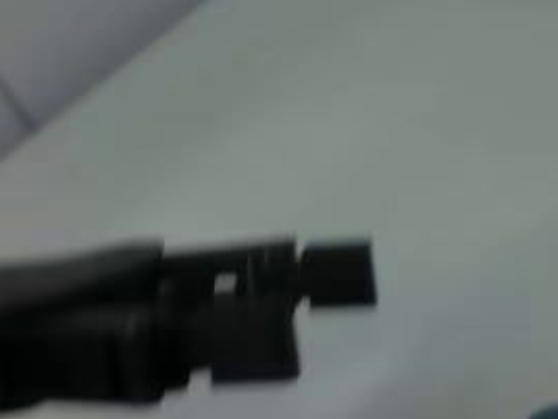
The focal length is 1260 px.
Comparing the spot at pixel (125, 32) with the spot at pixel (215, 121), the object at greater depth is the spot at pixel (125, 32).
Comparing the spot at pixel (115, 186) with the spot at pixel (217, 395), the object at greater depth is the spot at pixel (115, 186).
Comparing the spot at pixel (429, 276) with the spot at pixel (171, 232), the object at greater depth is the spot at pixel (171, 232).
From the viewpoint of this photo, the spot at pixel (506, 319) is 16in away.
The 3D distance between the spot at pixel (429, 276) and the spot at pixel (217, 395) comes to 4in.
